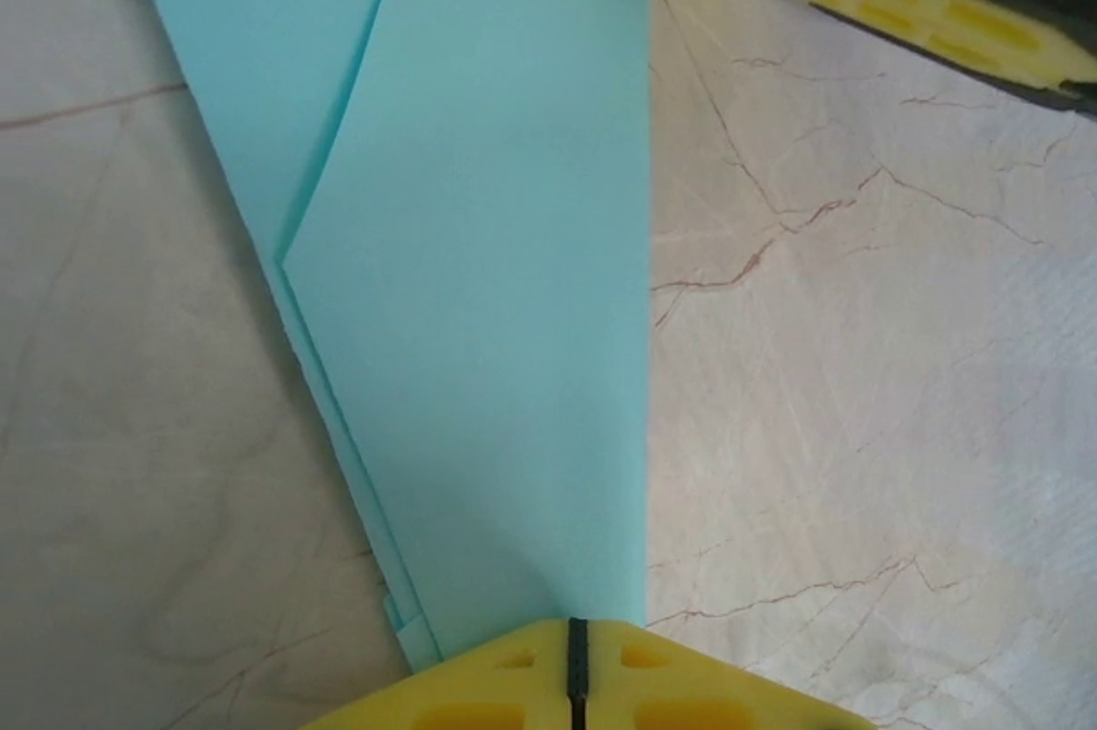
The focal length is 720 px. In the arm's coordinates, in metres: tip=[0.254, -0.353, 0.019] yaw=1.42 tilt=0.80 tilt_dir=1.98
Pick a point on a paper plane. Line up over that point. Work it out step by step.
Paper plane: pixel (491, 315)
Where the gripper would land: (559, 650)
Gap right in the picture: about -0.013 m
Gap up in the picture: about 0.044 m
Picture right, in the arm's axes = (cos(yaw), sin(yaw)) = (cos(1.42), sin(1.42)) = (0.150, 0.989)
Picture up, in the arm's axes = (-sin(yaw), cos(yaw)) = (-0.989, 0.150)
Move = gap right * picture right + gap up * picture up = -0.013 * (0.150, 0.989) + 0.044 * (-0.989, 0.150) = (-0.045, -0.006) m
Target = tip + move = (0.254, -0.353) + (-0.045, -0.006) = (0.209, -0.359) m
Distance to move = sqrt((-0.045)^2 + (-0.006)^2) = 0.045 m
Lined up before the move (within 0.02 m)? 0.045 >= 0.02, so no
